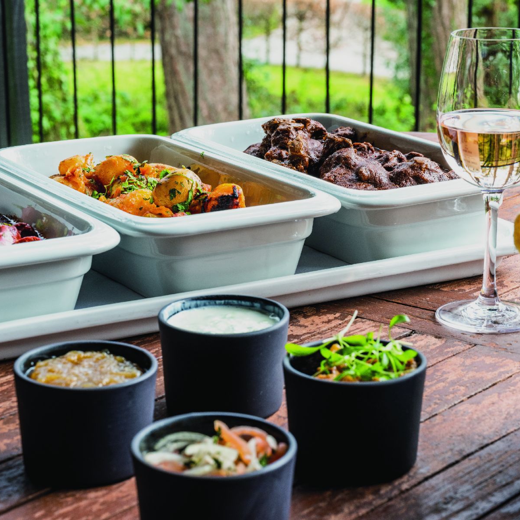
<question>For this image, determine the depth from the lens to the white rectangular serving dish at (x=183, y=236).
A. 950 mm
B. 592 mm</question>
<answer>A</answer>
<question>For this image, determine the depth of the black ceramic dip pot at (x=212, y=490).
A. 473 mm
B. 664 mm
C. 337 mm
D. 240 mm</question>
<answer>B</answer>
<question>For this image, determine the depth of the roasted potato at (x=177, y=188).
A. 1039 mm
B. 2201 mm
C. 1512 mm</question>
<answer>A</answer>
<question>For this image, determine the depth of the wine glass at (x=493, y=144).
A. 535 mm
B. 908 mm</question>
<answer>B</answer>
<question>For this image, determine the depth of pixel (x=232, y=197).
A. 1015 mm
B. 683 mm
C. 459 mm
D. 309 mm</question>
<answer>A</answer>
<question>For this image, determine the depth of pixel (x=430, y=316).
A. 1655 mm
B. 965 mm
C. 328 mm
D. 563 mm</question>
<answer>B</answer>
